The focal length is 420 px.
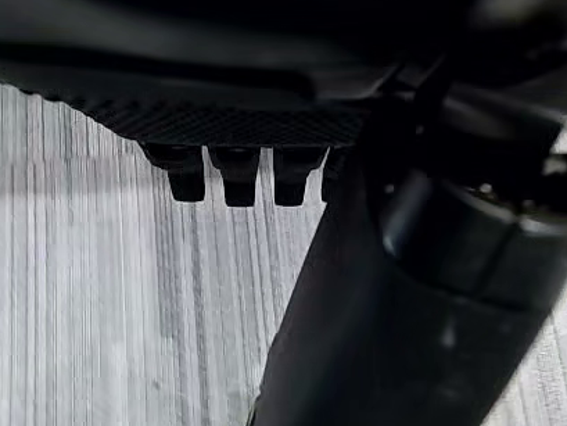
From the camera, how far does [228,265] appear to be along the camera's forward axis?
1.973 ft

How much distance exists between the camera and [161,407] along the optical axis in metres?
0.54

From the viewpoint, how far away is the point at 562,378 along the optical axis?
1.863 feet

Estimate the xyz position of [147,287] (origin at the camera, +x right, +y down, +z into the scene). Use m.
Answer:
(-0.194, 0.107, 0.587)

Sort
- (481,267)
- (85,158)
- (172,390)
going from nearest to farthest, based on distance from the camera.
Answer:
(481,267) < (172,390) < (85,158)

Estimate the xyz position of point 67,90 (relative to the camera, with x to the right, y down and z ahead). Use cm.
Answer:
(-3.1, -1.7, 6.2)

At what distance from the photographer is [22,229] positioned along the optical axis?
0.61 metres

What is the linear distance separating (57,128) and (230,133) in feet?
2.23

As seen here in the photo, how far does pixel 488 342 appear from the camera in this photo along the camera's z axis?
49 millimetres

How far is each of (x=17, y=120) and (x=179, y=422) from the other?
517 millimetres

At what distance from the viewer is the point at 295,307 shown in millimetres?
64

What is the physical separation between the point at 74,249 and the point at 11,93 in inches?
10.85

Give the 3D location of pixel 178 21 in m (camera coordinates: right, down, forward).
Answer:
(-0.012, -0.022, 0.051)

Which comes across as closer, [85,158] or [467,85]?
[467,85]

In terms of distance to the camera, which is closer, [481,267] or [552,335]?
[481,267]

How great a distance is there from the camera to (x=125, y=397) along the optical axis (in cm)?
53.9

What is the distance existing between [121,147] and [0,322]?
0.995 feet

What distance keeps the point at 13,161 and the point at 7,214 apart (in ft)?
0.27

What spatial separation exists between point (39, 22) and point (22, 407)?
0.64 meters

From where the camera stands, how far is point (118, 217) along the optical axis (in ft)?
2.03

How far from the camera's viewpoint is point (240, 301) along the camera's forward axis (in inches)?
23.06

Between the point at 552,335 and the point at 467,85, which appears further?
the point at 552,335

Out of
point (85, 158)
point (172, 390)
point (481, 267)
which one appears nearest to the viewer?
point (481, 267)
